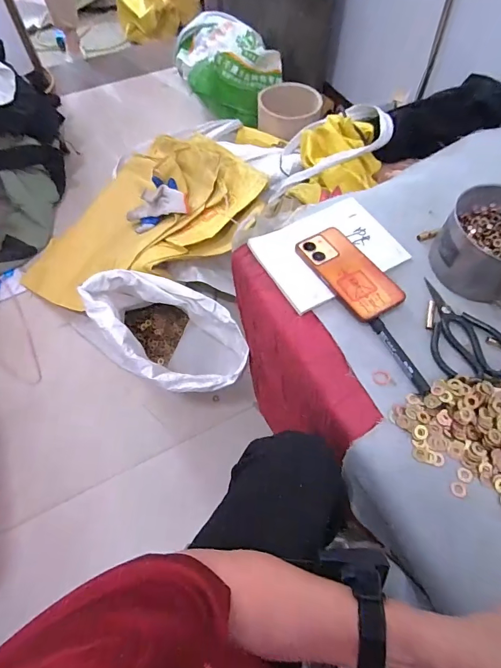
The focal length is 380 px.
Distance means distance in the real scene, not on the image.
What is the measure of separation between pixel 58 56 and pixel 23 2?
423 millimetres

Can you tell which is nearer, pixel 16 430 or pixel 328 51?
pixel 16 430

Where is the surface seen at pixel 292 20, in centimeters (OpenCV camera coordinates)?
(13.3, -100.4, 122.0)

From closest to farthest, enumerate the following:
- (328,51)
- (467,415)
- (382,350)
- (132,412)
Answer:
(467,415), (382,350), (132,412), (328,51)

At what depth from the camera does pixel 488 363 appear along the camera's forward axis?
0.482 meters

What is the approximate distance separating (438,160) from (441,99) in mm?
314

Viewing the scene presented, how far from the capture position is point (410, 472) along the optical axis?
0.430m

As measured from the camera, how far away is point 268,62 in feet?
4.234

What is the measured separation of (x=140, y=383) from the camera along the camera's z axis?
3.148 ft

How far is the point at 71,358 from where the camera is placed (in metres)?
0.987

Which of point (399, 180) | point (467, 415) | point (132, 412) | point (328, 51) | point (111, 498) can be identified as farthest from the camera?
point (328, 51)

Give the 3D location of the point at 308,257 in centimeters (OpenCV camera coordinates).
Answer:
(8.6, -11.3, 56.2)

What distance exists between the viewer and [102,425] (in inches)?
35.56

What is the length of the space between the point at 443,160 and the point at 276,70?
3.046 ft

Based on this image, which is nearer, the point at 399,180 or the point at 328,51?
the point at 399,180

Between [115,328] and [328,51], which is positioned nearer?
[115,328]

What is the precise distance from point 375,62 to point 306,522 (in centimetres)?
135.7

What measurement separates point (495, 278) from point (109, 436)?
0.820 m

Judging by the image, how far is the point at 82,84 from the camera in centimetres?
177.6

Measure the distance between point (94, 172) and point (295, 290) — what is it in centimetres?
120.1

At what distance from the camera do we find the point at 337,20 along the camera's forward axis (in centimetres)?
113.0

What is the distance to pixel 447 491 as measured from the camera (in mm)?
421

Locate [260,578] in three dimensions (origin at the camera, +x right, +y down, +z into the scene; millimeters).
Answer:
(8, 209, 326)
